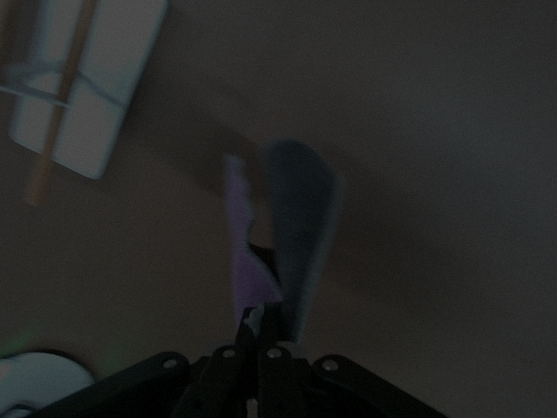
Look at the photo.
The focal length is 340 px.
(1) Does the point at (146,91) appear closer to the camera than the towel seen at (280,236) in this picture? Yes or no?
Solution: no
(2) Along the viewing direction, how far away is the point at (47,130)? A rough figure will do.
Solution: 31 cm
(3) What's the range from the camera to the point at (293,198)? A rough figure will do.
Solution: 19 cm
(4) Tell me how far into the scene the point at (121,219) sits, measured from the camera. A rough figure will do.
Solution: 47 cm
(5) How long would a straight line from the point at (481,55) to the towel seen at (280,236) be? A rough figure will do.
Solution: 36 cm
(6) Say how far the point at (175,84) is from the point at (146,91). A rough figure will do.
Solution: 4 cm
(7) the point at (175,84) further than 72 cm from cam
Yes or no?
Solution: no
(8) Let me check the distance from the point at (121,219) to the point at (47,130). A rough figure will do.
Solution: 18 cm
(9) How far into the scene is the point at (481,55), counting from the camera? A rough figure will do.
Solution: 38 cm
